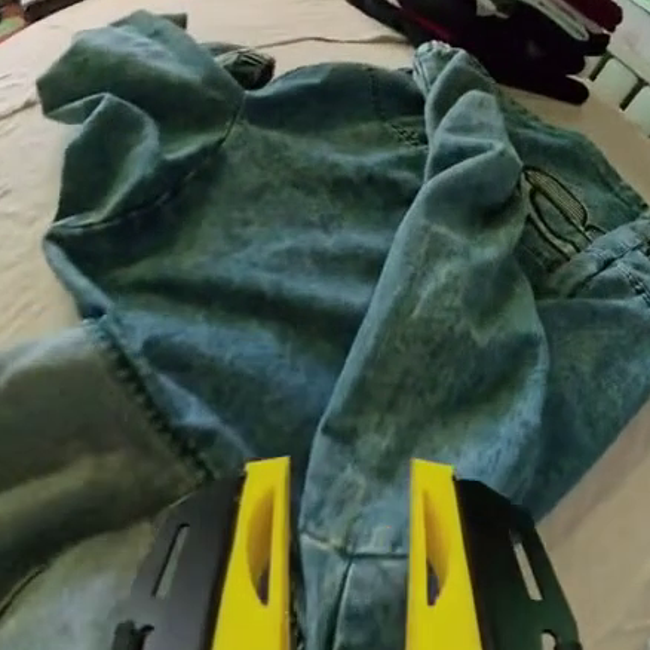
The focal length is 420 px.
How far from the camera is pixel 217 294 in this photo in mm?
273

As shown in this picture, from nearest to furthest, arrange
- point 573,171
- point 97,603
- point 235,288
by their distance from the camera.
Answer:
point 97,603
point 235,288
point 573,171

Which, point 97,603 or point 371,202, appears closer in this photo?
point 97,603

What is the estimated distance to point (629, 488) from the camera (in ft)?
0.865

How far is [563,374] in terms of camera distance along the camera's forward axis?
28.6 centimetres

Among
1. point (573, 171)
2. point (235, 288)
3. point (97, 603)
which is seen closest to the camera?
point (97, 603)

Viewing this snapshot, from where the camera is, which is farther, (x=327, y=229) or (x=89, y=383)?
(x=327, y=229)

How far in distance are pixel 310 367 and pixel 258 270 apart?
78 millimetres

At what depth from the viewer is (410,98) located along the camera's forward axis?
17.13 inches

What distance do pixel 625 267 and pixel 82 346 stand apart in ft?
1.484

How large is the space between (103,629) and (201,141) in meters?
0.336

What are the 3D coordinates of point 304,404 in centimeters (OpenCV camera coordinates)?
(-1.2, 4.6, 24.2)

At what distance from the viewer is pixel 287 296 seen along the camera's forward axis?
0.280 metres

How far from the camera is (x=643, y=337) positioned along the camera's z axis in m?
0.315

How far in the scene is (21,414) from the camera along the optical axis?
0.582 feet

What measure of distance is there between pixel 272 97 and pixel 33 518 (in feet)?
1.194

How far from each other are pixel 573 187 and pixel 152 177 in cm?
43.6

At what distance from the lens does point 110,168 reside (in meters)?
0.294

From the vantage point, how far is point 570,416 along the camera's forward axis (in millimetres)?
266

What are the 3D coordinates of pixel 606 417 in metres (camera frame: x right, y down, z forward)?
(0.213, 0.056, 0.268)

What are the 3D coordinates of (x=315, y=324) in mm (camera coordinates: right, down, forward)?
(-6, -1, 277)

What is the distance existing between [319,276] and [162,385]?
0.137 m
